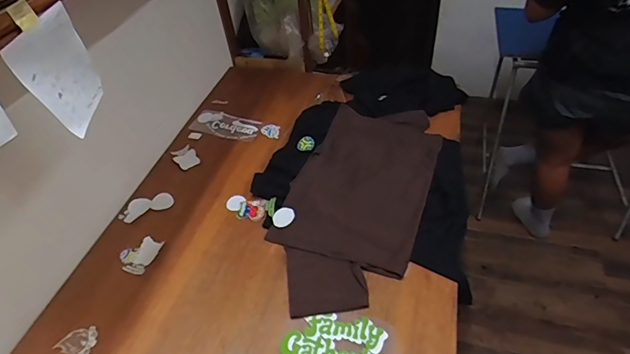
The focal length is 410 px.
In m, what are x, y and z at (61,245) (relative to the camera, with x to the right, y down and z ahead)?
(-0.640, 0.173, 1.035)

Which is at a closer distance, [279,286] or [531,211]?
[279,286]

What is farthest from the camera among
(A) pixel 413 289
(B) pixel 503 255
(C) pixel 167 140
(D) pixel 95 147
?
(B) pixel 503 255

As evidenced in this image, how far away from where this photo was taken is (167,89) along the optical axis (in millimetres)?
1335

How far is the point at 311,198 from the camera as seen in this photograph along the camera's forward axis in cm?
109.2

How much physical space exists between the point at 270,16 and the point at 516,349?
63.20 inches

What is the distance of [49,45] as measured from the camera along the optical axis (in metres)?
0.528

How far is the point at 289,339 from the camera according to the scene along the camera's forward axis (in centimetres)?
84.8

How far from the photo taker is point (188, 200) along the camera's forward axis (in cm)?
115.2

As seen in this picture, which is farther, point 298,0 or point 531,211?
point 531,211

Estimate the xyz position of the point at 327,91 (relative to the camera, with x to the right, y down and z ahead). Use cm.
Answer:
(4.4, -31.3, 149.8)

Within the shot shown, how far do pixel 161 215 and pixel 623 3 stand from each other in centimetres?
145.0

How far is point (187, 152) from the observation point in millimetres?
1289

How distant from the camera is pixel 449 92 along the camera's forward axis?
4.576 feet

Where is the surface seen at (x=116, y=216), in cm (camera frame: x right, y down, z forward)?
(-54.8, 11.0, 113.6)

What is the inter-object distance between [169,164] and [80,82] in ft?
2.263

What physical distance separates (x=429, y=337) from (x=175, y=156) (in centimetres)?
89.6

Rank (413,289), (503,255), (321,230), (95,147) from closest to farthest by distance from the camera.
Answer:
(413,289)
(321,230)
(95,147)
(503,255)

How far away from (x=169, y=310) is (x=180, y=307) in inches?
0.94

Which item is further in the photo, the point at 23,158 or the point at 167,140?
the point at 167,140

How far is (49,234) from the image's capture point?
3.330 feet

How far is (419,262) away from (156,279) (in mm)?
625

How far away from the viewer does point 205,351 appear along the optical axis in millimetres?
845
